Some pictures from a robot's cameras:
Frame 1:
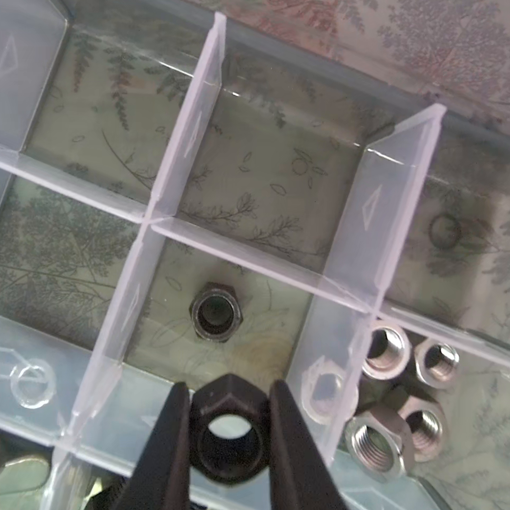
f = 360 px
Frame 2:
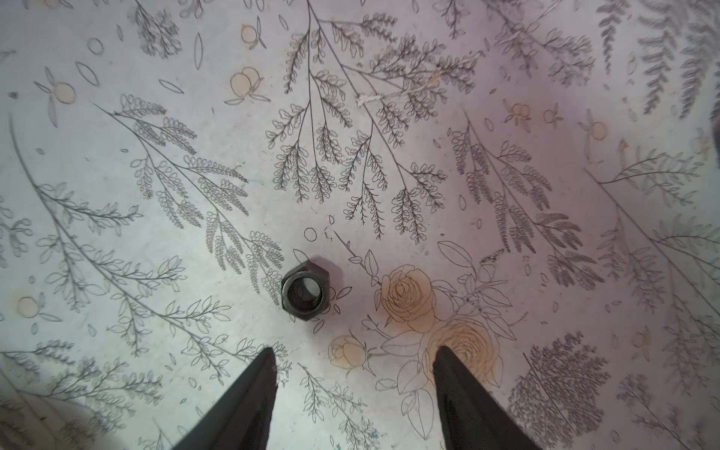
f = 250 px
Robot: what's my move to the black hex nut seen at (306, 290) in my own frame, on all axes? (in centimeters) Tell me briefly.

The fingertips need to go 2.2 cm left, 0.5 cm up and 3.2 cm forward.

